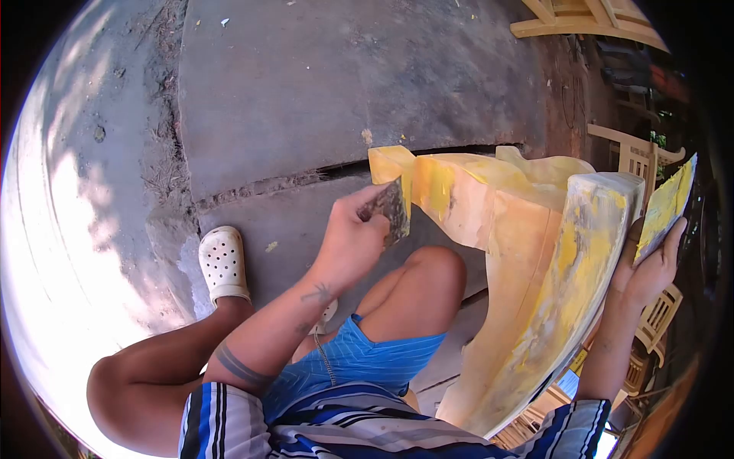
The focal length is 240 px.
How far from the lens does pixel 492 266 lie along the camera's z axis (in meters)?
0.241

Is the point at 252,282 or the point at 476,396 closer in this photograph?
the point at 476,396

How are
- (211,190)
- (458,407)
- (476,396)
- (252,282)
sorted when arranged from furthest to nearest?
1. (252,282)
2. (211,190)
3. (458,407)
4. (476,396)

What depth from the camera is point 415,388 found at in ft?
3.572

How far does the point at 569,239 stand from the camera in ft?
0.413

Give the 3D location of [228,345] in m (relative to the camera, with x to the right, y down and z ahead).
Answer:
(-0.150, 0.121, 0.217)

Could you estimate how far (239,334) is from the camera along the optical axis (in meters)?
0.222

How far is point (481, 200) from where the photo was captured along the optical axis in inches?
8.90

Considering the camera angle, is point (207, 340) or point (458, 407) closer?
point (207, 340)

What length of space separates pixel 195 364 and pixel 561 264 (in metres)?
0.467

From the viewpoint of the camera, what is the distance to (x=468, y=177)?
22.7 centimetres

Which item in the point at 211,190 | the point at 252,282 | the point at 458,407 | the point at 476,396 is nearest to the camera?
the point at 476,396

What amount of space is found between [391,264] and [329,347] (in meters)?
0.316

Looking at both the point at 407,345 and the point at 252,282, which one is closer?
the point at 407,345

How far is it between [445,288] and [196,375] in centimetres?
43.8

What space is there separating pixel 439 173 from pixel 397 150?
21.7 centimetres

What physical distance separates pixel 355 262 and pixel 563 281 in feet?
0.608

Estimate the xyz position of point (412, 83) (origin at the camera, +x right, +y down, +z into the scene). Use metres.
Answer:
(0.121, -0.365, 0.457)

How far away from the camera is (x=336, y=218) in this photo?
0.754 ft

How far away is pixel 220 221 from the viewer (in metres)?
0.442

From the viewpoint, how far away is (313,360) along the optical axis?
1.300 ft

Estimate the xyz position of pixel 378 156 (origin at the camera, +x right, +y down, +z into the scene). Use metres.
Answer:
(0.035, -0.166, 0.457)

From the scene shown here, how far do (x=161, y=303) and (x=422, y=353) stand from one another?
0.815 m
